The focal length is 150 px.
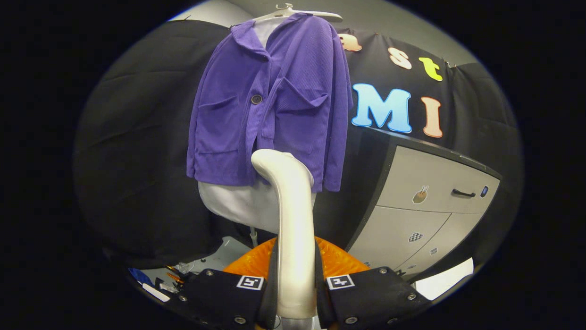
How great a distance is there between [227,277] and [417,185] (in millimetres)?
339

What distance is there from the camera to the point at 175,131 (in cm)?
68.3

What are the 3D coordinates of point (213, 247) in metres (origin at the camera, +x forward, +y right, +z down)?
(1.023, -0.690, 0.804)

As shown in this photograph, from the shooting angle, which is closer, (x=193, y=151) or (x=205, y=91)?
(x=205, y=91)

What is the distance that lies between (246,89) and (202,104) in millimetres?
141

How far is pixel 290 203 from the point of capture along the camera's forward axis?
0.128 m

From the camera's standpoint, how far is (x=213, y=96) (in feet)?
1.035

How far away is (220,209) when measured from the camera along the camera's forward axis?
37.0 centimetres

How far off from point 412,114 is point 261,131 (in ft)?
2.848

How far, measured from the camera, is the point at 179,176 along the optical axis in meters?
0.764

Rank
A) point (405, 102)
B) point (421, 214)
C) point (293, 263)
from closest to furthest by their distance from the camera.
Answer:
point (293, 263) < point (421, 214) < point (405, 102)

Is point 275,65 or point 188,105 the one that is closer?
point 275,65

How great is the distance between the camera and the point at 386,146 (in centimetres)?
25.1

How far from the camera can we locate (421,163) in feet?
0.719

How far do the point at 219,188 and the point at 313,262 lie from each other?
331 mm

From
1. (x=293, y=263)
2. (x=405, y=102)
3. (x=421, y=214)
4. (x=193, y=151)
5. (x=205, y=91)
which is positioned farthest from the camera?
(x=405, y=102)

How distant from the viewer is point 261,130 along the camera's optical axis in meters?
0.268

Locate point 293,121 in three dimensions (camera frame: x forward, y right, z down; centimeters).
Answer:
(27.8, 0.0, -9.4)

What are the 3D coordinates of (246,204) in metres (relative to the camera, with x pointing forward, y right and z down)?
(0.343, -0.111, 0.105)

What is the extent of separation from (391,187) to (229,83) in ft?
1.451

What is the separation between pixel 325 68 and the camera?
0.254m

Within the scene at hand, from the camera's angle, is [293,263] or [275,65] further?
[275,65]

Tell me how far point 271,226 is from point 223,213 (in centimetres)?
14.2
